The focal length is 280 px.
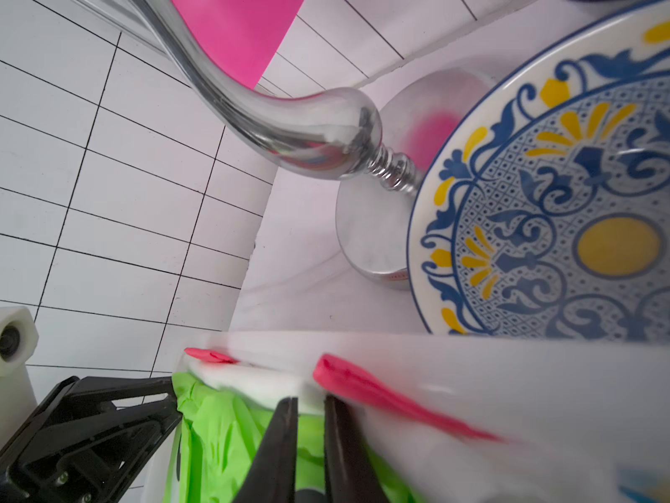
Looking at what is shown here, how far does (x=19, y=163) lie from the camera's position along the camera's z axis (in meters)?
0.343

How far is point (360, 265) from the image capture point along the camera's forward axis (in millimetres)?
240

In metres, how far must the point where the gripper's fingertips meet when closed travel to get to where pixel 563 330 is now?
0.119

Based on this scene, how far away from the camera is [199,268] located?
491 millimetres

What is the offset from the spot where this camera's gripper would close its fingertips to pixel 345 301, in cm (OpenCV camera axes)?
(1.6, -0.9, 16.2)

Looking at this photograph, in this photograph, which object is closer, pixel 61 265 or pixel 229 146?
pixel 61 265

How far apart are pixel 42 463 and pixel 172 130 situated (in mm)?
448

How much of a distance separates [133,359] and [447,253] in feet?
1.696

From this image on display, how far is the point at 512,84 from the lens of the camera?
0.466ft

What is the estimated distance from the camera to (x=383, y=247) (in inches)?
9.04

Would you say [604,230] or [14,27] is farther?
[14,27]

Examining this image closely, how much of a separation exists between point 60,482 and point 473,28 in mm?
386

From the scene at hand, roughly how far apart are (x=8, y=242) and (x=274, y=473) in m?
0.521

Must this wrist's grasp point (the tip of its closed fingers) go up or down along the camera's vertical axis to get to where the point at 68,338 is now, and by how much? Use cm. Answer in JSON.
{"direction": "down", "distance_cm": 7.2}

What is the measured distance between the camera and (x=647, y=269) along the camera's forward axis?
0.122 meters

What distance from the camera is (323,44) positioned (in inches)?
13.97

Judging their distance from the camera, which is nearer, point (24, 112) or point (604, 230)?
point (604, 230)

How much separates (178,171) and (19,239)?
228 mm

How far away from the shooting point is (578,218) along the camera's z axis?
0.143 meters

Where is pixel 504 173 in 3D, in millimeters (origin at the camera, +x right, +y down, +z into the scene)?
(88, -38, 155)

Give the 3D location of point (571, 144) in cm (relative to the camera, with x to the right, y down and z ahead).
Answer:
(11.1, -4.7, 14.2)

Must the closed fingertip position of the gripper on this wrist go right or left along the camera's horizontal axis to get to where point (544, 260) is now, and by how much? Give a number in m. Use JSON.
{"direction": "right", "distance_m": 0.111}

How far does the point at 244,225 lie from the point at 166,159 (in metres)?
0.164

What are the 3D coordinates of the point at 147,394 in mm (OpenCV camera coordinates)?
(-110, 78, 156)

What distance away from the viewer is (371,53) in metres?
0.344
